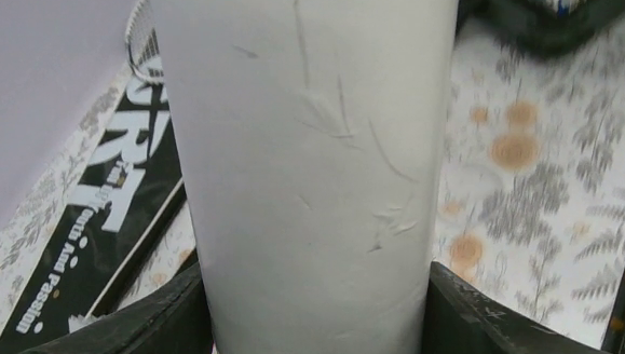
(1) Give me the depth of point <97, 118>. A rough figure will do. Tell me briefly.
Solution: Roughly 689 mm.
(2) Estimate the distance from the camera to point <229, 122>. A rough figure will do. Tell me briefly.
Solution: That's 83 mm.
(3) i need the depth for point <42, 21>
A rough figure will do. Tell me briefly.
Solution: 656 mm, roughly.
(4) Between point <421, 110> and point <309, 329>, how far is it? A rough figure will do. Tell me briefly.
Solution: Straight line: 51 mm.
